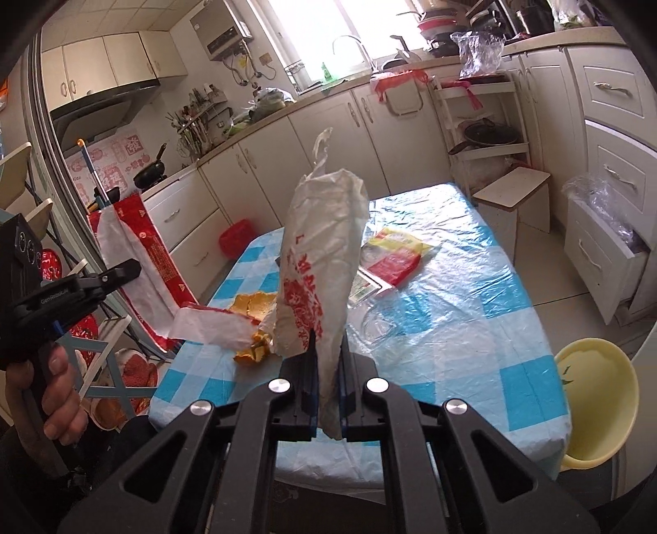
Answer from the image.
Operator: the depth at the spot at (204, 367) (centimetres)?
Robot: 31.2 centimetres
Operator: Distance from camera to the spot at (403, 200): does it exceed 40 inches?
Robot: No
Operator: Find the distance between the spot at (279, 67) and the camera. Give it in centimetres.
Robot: 134.8 centimetres
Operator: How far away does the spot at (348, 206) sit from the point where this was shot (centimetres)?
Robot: 8.9 centimetres
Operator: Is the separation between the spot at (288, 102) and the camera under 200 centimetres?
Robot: Yes
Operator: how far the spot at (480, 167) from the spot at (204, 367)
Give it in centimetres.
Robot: 118.4 centimetres
